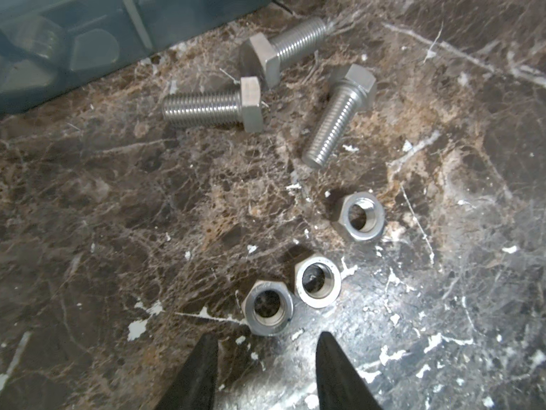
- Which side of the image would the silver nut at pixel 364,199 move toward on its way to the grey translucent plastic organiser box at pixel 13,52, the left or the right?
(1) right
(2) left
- (2)
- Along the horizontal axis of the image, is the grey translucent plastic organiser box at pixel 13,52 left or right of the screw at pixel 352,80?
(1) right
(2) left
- (2)
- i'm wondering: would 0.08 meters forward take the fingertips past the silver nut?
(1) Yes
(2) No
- (1)
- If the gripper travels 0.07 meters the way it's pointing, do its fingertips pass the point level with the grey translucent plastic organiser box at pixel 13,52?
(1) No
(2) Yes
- (2)
